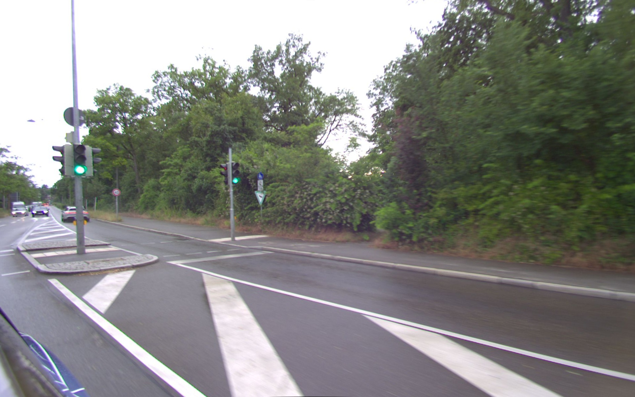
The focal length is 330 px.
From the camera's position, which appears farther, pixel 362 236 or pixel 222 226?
pixel 222 226

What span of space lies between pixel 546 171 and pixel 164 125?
50977mm

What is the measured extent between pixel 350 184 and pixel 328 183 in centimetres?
139

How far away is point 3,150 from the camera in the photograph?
5564cm

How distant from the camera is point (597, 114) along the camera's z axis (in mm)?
6959

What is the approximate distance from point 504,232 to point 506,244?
35 centimetres

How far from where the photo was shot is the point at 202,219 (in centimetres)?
2568

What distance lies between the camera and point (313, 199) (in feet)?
48.1

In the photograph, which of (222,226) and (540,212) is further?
(222,226)

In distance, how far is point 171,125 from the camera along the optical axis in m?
50.1

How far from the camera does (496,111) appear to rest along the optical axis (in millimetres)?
8924

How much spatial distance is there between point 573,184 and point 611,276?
2.16 metres

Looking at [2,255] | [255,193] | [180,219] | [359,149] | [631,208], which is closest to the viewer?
[631,208]

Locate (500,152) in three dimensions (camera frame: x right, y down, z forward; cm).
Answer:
(483, -112, 849)

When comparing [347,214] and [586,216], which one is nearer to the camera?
[586,216]

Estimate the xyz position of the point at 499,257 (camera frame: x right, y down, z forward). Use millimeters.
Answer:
(4930, 1549, 8720)

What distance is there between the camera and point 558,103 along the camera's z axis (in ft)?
25.3

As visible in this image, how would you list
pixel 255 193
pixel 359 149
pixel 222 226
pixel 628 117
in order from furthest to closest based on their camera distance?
pixel 222 226 > pixel 255 193 > pixel 359 149 > pixel 628 117

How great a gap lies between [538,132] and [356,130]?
169 feet

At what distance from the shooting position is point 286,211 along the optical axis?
1596 cm

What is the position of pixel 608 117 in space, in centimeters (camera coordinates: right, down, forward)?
(680, -178, 759)

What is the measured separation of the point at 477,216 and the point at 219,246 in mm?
8840

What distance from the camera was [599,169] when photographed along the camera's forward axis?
795 centimetres
